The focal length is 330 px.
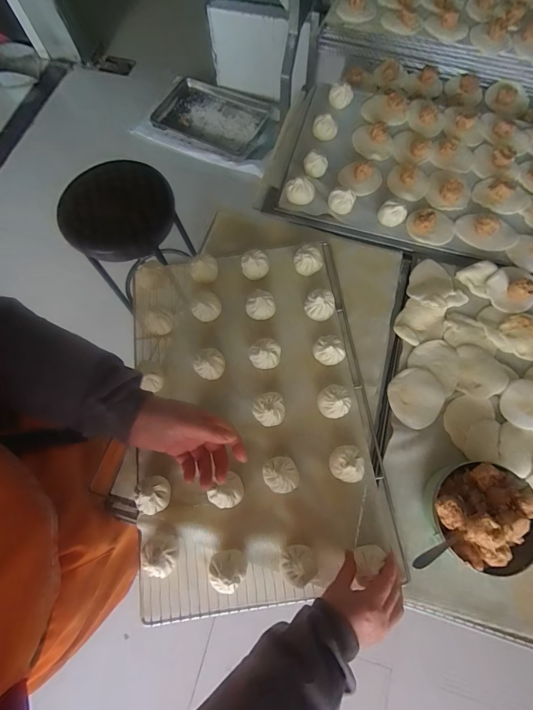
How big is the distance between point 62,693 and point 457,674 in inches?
50.73

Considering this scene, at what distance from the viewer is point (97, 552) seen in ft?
1.58

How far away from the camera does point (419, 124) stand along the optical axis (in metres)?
0.76

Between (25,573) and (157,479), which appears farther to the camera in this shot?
(157,479)

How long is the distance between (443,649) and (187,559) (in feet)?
4.14

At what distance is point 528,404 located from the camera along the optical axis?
55.5 cm

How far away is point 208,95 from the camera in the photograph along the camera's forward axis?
2.02 meters

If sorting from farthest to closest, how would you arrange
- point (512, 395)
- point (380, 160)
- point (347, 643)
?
point (380, 160)
point (512, 395)
point (347, 643)

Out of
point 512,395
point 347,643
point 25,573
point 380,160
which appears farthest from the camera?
point 380,160

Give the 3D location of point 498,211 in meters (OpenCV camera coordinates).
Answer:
(0.486, -0.300, 0.699)

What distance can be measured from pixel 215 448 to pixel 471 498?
0.37m

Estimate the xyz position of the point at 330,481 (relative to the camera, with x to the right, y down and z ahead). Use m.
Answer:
(0.098, 0.196, 0.515)

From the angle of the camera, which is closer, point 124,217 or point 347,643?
point 347,643

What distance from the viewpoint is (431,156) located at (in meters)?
0.73

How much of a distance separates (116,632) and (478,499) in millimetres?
1271

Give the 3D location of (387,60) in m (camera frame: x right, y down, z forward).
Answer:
(0.308, -0.753, 0.852)

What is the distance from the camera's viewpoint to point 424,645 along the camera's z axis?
1.21 meters

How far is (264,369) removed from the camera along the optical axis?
1.916 ft

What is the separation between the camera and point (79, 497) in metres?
0.49

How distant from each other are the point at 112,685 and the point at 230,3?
9.350 ft

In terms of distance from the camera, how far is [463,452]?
542 mm

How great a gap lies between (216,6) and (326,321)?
1.95 meters

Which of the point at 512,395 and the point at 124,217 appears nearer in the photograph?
the point at 512,395
